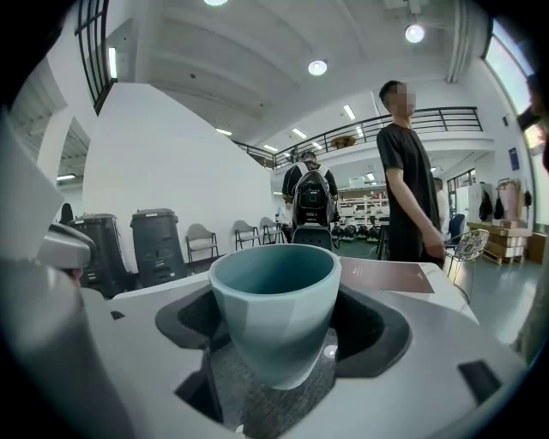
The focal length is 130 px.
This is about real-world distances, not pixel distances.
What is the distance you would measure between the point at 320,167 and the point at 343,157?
10.225ft

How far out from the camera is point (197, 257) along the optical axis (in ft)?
6.810

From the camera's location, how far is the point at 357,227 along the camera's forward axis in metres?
3.343

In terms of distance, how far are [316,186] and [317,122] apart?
605.2 cm

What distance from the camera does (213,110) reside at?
429.7 centimetres

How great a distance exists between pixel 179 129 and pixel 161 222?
1.813 metres

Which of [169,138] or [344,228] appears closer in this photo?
[169,138]

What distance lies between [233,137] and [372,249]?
759.6cm

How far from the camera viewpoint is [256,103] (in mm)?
4173

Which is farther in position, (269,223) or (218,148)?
(269,223)

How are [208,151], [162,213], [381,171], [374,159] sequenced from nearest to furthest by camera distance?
[162,213]
[208,151]
[374,159]
[381,171]

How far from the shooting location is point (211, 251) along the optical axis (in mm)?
2244

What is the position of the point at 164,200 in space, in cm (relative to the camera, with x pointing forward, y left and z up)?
(170.8, 179.0, 29.4)

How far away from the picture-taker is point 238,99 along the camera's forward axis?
3.954 meters

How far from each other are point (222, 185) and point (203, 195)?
0.436 meters

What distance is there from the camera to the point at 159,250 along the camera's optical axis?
1.179m

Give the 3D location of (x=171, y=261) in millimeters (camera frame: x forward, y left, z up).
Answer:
(1280, 1259, -517)

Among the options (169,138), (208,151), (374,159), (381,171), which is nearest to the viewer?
(169,138)

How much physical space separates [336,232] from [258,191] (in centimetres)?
234.0

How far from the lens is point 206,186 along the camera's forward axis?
2218 millimetres

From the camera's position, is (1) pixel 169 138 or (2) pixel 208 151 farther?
(2) pixel 208 151

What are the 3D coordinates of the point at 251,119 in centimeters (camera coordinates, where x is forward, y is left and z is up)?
(498.4, 106.2, 447.1)

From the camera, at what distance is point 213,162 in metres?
2.278
